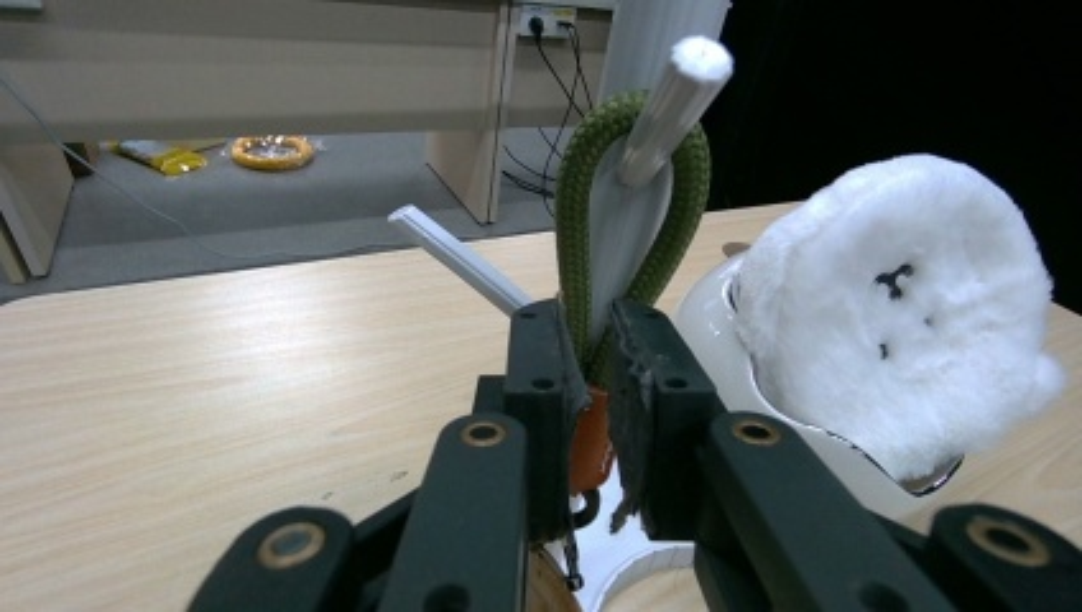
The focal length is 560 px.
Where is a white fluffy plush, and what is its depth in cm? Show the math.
Location: (896, 289)
Edges: (836, 182), (960, 451)
Size in the image = √((960 - 836)² + (451 - 182)²) = 296 px
Real size ≈ 12.3 cm
Distance = focal length · real size / size in the image = 560 · 12.3 / 296 = 23.3 cm
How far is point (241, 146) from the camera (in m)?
2.019
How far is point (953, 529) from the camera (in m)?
0.055
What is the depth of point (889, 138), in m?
1.137
